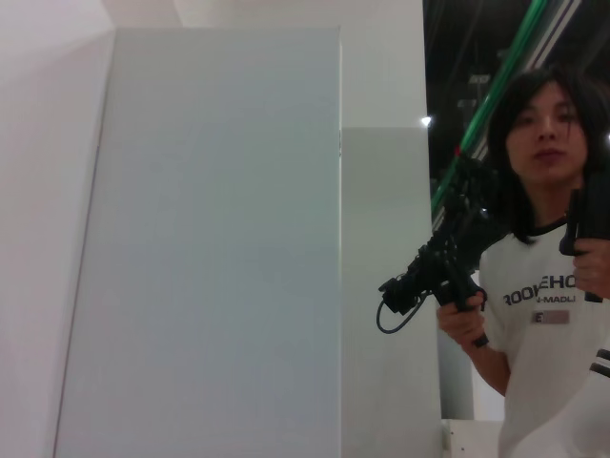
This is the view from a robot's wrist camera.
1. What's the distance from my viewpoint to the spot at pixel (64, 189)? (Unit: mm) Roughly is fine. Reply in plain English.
837 millimeters from the camera.
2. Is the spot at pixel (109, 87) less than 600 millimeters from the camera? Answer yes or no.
No
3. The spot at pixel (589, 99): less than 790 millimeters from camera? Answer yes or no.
No
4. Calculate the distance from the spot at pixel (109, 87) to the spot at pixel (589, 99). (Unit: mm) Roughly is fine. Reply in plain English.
It's about 859 millimeters.
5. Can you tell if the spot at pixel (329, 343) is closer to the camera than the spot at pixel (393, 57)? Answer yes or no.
Yes
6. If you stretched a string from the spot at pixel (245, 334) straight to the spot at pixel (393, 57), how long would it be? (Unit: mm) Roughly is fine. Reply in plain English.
About 1671 millimeters.
